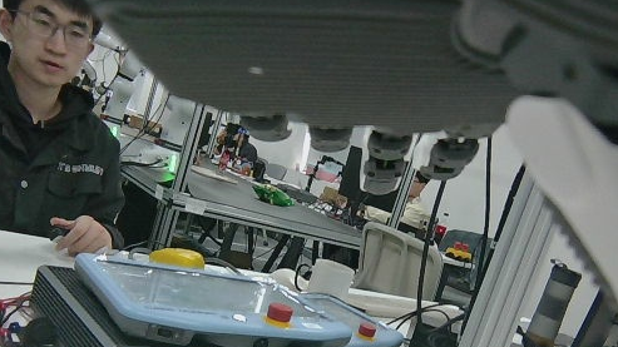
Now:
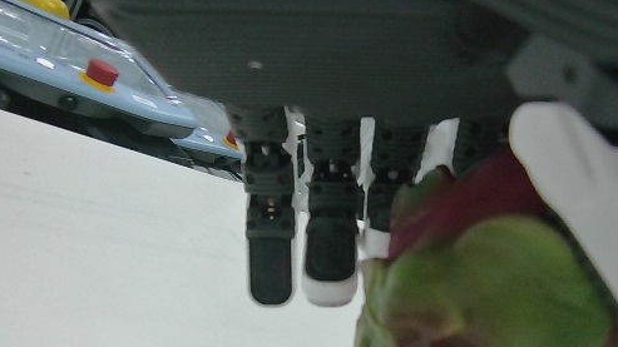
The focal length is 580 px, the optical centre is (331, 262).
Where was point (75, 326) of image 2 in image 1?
out of view
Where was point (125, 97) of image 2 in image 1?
[299, 327]
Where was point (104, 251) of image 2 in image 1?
out of view
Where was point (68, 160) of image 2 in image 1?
out of view
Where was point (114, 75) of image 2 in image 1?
[290, 313]
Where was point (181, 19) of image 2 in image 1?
on the gripper
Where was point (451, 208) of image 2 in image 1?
out of view
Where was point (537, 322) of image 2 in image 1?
out of view
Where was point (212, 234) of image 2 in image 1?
out of view
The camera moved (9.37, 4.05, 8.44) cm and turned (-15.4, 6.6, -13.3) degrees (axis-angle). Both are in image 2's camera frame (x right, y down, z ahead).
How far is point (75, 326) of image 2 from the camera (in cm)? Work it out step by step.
In image 1: out of view, so can't triangulate
Depth: about 29.9 cm
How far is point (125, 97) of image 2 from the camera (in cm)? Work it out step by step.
In image 1: (299, 327)
Lens distortion: small
With the camera's turn undone = (299, 327) rotated by (15.4, -6.6, 13.3) degrees = (235, 154)
Parallax in x = 235 - 125 = 110 px
Pixels from centre = 235 - 331 = -96 px
Depth = (focal length * move right - pixels from centre * move ahead) / parallax = (580 * 9.37 - (-96) * 8.44) / 110 = (5434.6 - (-810.24)) / 110 = 6244.84 / 110 = 56.8 cm
